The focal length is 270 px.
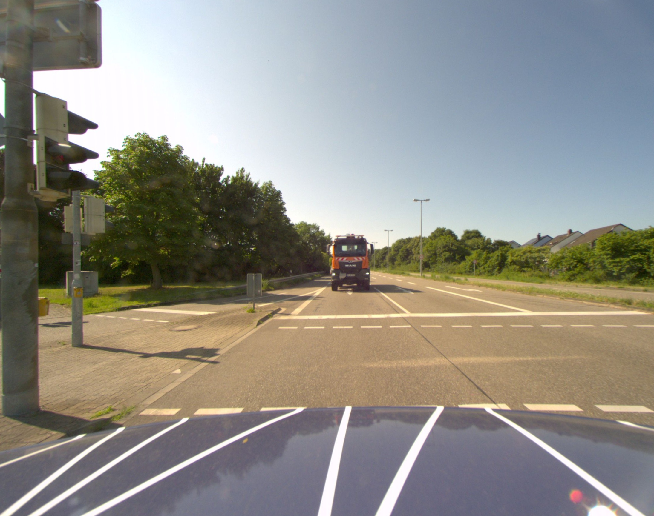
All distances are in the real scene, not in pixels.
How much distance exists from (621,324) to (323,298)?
1107 cm

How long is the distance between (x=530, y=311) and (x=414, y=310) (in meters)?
3.87

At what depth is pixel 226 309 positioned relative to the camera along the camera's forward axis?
11625mm

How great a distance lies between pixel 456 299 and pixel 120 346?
39.8 feet

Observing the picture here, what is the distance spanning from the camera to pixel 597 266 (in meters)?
23.6

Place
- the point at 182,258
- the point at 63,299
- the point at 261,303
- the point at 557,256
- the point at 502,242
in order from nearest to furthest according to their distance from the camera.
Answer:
the point at 261,303, the point at 63,299, the point at 182,258, the point at 557,256, the point at 502,242

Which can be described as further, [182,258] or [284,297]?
[182,258]

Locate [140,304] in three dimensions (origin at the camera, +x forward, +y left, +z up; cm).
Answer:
(1288, 827, -211)

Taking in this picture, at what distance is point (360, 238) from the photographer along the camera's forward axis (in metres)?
17.0

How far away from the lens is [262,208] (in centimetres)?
3134

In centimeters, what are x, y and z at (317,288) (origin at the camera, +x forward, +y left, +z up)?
(2139, 65, -242)

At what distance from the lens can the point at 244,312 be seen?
9773 mm

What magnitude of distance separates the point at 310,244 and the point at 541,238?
69275 millimetres

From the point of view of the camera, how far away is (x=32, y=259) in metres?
25.0

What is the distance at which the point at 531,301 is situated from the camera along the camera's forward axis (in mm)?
10803

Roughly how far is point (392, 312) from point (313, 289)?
12.2 meters

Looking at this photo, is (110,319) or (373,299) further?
(373,299)

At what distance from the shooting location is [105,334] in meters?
7.84

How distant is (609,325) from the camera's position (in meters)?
6.40

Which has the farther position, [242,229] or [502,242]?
[502,242]

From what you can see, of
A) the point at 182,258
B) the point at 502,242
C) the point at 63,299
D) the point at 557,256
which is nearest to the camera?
the point at 63,299

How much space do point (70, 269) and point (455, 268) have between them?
186ft

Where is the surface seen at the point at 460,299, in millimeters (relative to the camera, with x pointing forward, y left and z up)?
(12129, -6295, -1937)
